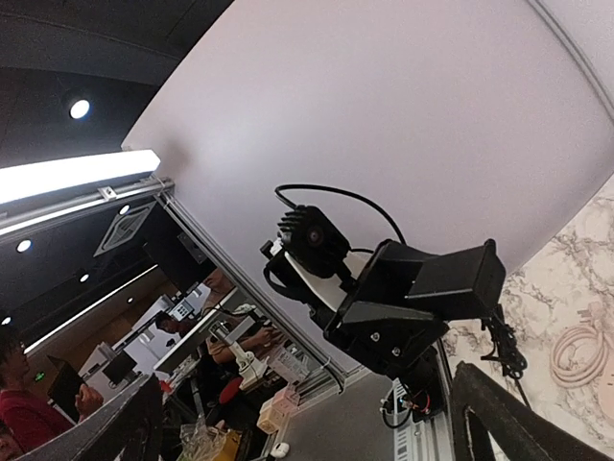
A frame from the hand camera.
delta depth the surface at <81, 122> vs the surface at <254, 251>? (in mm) 1472
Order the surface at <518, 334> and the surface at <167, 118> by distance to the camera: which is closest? surface at <518, 334>
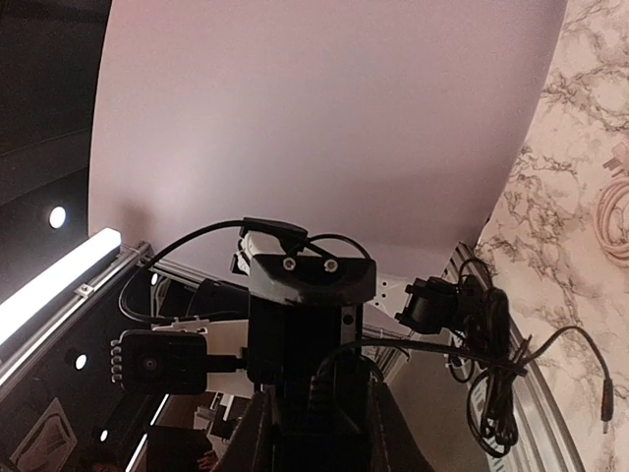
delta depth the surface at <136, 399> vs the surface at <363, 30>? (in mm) 3391
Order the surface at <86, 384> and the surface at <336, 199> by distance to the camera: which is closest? surface at <336, 199>
